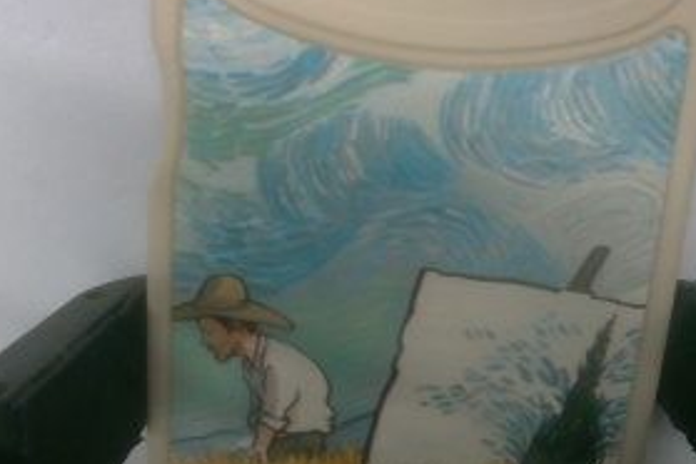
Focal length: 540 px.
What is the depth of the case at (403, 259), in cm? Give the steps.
Real size ≈ 7.4 cm
Edges: (150, 259), (677, 259)
Size in pixels = 677 − 150 = 527 px
Depth = focal length × real size / size in pixels = 540 × 7.4 / 527 = 7.6 cm
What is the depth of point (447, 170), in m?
0.073
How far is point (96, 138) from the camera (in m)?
0.096
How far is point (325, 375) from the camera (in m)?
0.077
